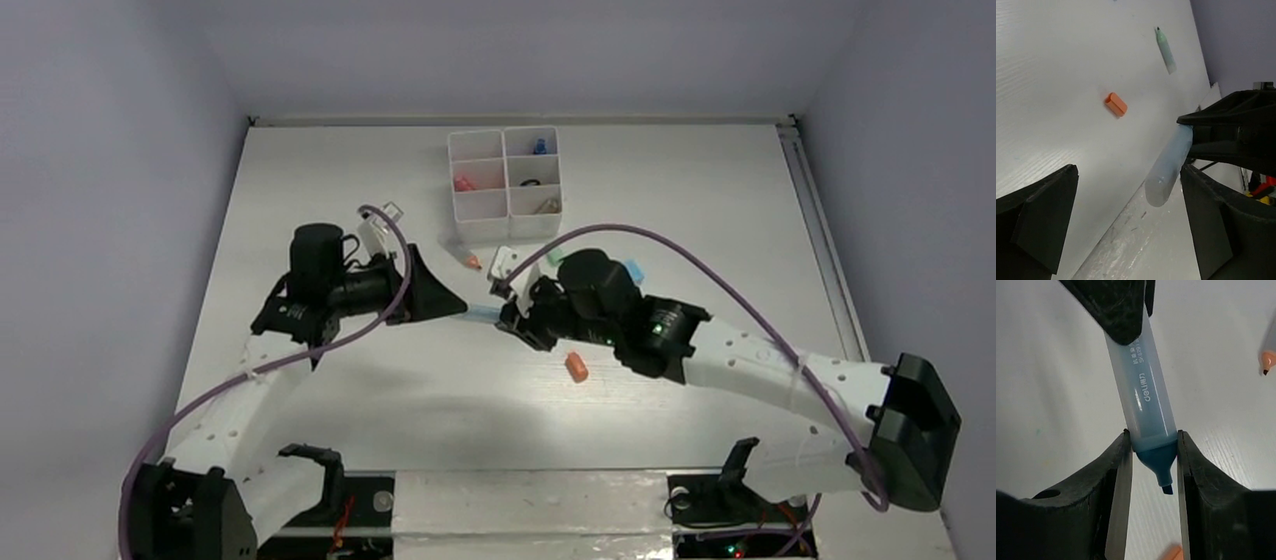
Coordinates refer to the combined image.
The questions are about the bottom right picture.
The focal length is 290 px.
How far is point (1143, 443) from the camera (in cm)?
13.8
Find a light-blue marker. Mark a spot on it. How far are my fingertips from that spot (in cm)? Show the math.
Where the fingertips would meet: at (1155, 438), depth ≈ 14.9 cm
Light-blue marker: at (1141, 380), depth ≈ 13.8 cm
Ahead = object depth − fingertip depth = 13.8 − 14.9 = -1.1 cm
Right of the fingertips ≈ -0.6 cm
Down from the fingertips ≈ -2.9 cm
Distance = √(ahead² + right² + down²) = √((-1.1)² + (-0.6)² + (-2.9)²) = 3.2 cm
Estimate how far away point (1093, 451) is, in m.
0.315
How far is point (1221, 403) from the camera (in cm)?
34.7
